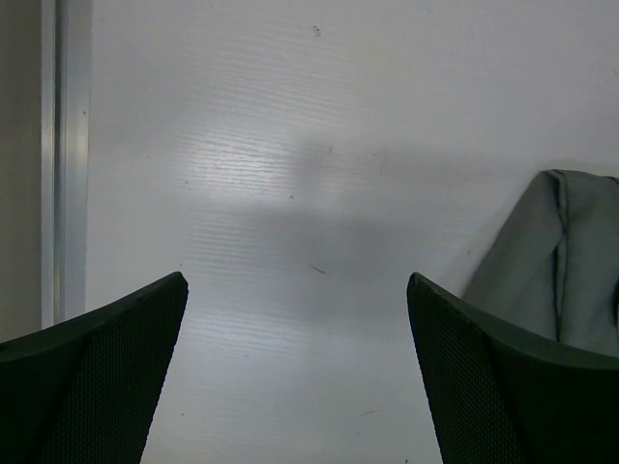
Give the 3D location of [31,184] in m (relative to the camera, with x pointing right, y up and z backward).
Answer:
(-0.213, 0.040, -0.288)

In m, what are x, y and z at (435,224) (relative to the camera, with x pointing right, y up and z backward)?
(0.094, 0.008, -0.284)

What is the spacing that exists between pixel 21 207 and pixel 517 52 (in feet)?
1.254

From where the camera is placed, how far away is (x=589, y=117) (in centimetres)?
27.3

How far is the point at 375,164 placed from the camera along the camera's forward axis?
0.906ft

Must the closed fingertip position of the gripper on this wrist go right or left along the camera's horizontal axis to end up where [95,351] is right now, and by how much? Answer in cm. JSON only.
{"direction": "left", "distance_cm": 4.3}

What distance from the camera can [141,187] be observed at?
10.89 inches

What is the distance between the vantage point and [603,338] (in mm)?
288

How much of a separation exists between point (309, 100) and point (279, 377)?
21.3 centimetres

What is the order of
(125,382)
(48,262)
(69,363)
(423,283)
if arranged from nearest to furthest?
(69,363)
(125,382)
(423,283)
(48,262)

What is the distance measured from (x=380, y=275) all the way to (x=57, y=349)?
0.238 meters

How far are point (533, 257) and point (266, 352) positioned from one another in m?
0.216

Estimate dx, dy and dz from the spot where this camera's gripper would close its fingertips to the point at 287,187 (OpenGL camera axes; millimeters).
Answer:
(-10, 52, -129)

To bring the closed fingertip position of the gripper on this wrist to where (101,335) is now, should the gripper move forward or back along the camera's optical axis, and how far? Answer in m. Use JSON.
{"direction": "back", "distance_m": 0.061}

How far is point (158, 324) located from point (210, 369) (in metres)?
0.198

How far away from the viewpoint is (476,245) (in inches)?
11.28

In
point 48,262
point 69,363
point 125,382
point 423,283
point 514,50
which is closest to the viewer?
point 69,363

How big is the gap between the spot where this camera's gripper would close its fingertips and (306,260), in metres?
0.138

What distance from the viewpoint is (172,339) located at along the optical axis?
133 mm

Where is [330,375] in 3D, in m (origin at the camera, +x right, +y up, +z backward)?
(0.017, -0.111, -0.302)

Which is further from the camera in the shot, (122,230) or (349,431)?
(349,431)

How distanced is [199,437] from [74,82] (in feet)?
0.942

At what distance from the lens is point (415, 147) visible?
0.275 m

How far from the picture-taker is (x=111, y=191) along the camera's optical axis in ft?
0.908

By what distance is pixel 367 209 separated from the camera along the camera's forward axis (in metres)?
0.281

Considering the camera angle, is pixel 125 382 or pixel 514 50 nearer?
pixel 125 382

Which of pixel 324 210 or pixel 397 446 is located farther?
pixel 397 446
